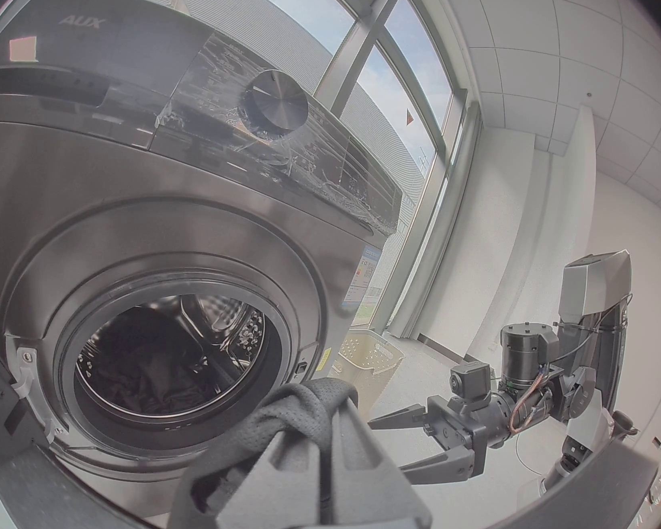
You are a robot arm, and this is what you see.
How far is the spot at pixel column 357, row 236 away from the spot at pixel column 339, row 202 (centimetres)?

Approx. 7.3 cm

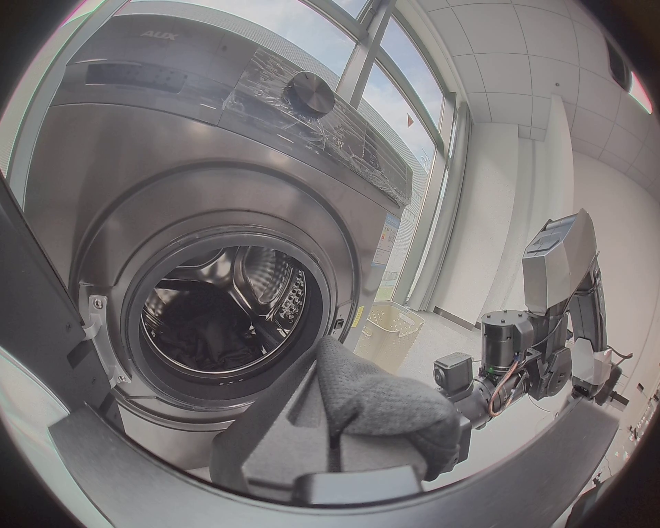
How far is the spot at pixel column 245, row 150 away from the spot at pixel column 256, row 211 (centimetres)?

Approx. 6.9 cm

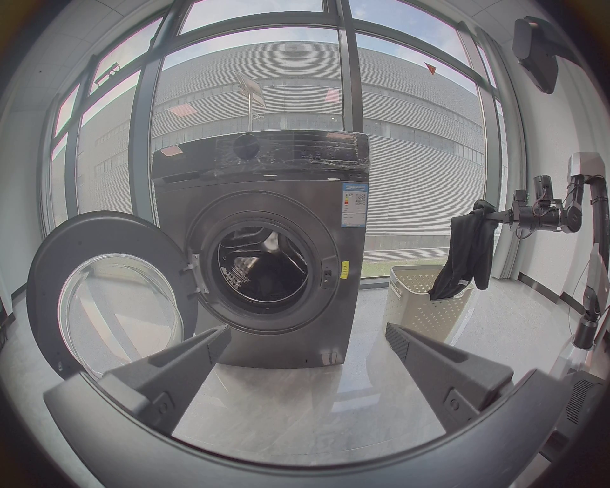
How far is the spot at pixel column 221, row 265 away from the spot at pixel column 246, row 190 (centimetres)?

Approx. 26.1 cm

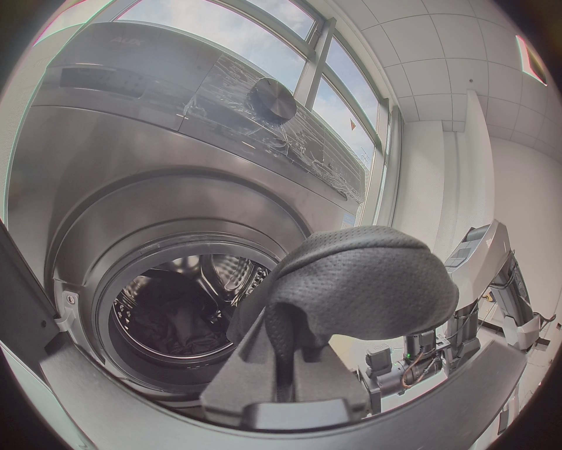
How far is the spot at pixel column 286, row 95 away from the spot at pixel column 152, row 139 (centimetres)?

Approx. 16.2 cm

